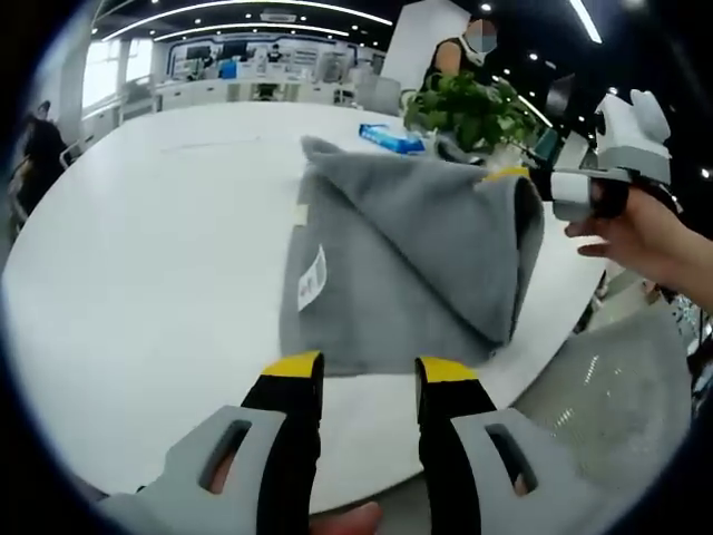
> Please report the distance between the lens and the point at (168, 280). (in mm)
156 millimetres
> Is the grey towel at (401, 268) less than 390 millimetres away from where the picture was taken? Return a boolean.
true
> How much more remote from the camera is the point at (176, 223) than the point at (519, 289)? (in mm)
32 millimetres
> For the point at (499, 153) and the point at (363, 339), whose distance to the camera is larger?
the point at (499, 153)
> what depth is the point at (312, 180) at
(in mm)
337 millimetres
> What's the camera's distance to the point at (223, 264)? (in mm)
188 millimetres
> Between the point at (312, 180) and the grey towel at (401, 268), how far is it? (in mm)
197 millimetres
